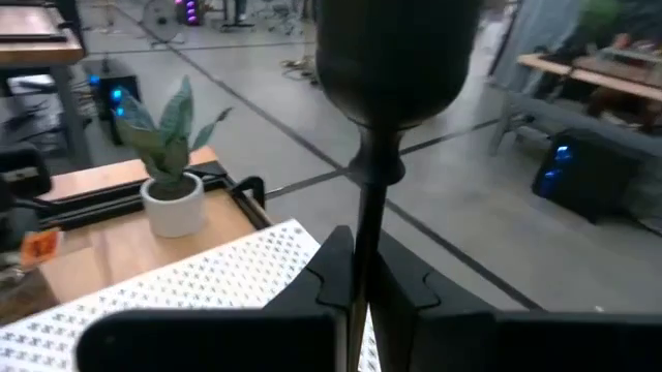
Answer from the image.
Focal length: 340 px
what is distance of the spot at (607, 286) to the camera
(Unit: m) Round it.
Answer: Approximately 1.7 m
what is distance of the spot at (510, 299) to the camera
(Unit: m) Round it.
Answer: Approximately 1.6 m
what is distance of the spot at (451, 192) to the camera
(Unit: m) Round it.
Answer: Approximately 2.4 m
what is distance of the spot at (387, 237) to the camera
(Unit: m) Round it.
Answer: Approximately 0.1 m
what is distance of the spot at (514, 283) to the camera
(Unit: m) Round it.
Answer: Approximately 1.7 m
